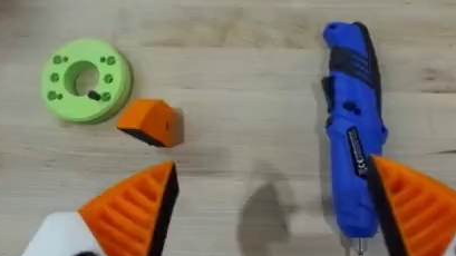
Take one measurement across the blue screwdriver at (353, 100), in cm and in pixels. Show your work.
True size ≈ 20.0 cm
Opposite edges: (346, 23), (366, 238)
Apparent size = √((366 - 346)² + (238 - 23)²) = 216 px
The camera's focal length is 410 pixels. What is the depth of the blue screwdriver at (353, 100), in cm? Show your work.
Depth = focal length × true size / apparent size = 410 × 20.0 / 216 = 38.0 cm
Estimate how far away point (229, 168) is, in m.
0.407
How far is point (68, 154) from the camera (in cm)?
42.2
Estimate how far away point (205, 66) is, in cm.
42.8
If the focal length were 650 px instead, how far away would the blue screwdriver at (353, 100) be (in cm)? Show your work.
Depth = focal length × true size / apparent size = 650 × 20.0 / 216 = 60.2 cm
